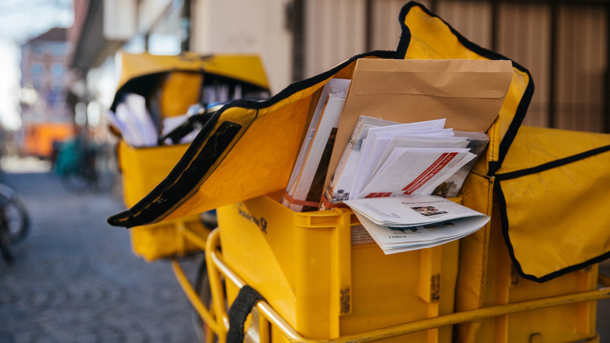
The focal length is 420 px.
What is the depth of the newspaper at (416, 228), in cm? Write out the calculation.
Edge pixels: (362, 226), (489, 217)
Real size ≈ 27.5 cm
Size in pixels = √((489 - 362)² + (226 - 217)²) = 127 px
Depth = focal length × real size / size in pixels = 420 × 27.5 / 127 = 90.9 cm
